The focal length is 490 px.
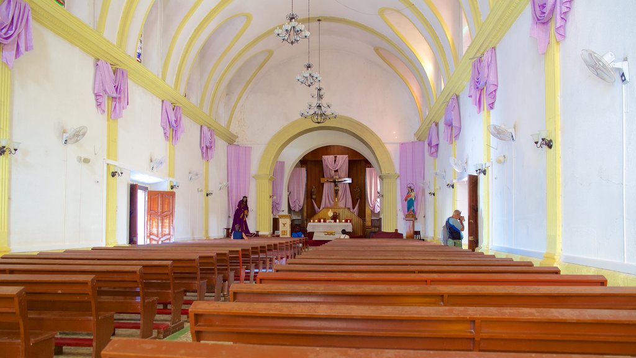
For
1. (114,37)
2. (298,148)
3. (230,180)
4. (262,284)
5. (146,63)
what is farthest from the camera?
(298,148)

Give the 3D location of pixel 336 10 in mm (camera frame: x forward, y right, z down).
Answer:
(16094, 624, -5533)

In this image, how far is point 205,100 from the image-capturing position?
1661cm

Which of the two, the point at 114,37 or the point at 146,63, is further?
the point at 146,63

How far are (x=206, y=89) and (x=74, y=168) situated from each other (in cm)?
776

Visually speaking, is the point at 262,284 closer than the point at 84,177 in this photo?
Yes

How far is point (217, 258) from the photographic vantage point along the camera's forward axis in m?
6.86

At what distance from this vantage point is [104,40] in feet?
32.3

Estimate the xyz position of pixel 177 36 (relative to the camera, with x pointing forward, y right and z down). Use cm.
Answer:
(1314, -378, -382)

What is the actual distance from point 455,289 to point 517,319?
0.81m

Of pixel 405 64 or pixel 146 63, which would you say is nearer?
pixel 146 63

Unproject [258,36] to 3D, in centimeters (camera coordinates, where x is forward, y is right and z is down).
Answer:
(1669, -203, -485)

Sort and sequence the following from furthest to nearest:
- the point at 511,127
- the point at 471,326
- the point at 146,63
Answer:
the point at 146,63, the point at 511,127, the point at 471,326

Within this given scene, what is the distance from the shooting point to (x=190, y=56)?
1416 cm

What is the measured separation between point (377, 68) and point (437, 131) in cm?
503

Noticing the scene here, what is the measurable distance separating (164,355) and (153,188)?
43.5ft

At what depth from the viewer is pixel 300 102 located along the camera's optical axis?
763 inches

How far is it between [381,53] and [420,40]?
308 centimetres

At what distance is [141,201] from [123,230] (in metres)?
2.18

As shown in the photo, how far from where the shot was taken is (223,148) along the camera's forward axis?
18.9 meters

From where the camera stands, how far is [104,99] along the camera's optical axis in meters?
10.1

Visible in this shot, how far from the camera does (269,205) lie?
1942 centimetres

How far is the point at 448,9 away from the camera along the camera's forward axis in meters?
12.3
